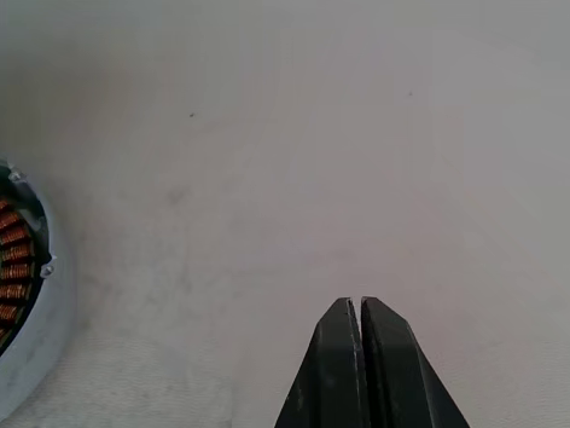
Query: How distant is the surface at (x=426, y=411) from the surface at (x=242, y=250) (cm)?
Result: Approximately 10.2 centimeters
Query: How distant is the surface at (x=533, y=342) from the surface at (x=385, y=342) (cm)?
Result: Approximately 9.9 centimeters
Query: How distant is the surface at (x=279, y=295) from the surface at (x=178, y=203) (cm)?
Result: Approximately 4.9 centimeters
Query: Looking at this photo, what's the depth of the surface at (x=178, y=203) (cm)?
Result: Approximately 16.8 centimeters
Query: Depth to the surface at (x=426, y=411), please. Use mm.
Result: Approximately 66 millimeters
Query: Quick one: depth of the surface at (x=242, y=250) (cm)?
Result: Approximately 16.0 centimeters
